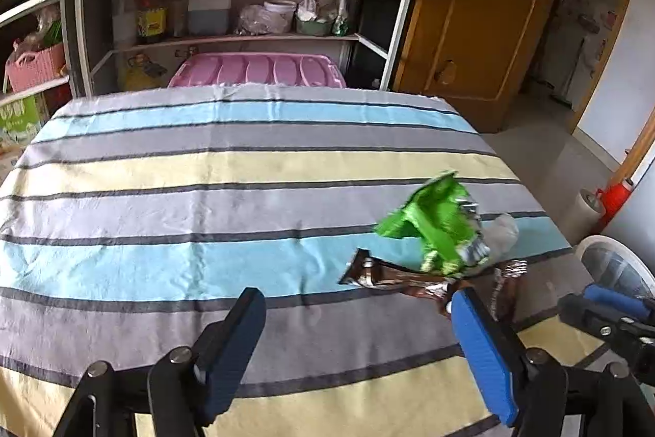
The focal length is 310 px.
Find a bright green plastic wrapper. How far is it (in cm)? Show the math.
Pixel: (439, 213)
Edge pixels: (411, 195), (461, 273)
Size in pixels = √((461 - 411)² + (273 - 195)²) = 93 px
Physical size ≈ 5.7 cm
Distance from the camera = focal length · physical size / size in pixels = 310 · 5.7 / 93 = 19.0 cm
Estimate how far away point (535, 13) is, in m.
1.13
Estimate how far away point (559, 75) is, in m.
2.77
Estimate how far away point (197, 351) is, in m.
0.07
